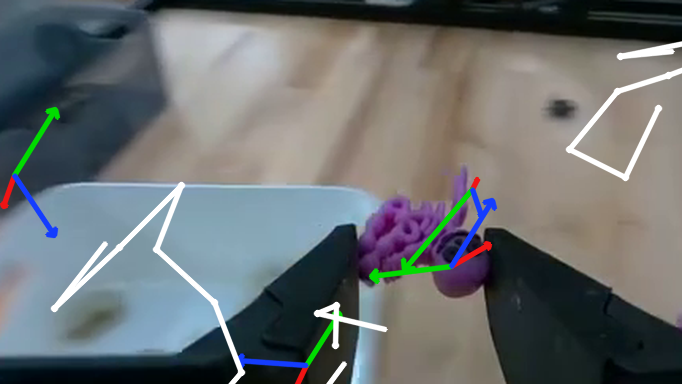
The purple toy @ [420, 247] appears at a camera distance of 10.5 cm.
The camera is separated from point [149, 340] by 30.6 cm.
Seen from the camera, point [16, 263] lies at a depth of 28.0 cm.
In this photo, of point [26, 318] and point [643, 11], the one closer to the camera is point [26, 318].
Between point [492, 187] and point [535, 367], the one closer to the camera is point [535, 367].
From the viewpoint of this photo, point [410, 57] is 51.9 cm away.
